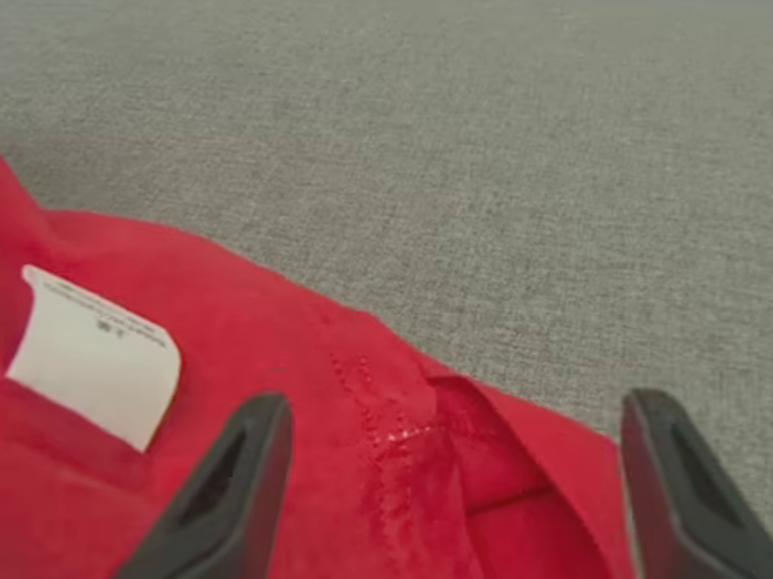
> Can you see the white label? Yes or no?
yes
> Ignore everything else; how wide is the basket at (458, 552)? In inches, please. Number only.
not visible
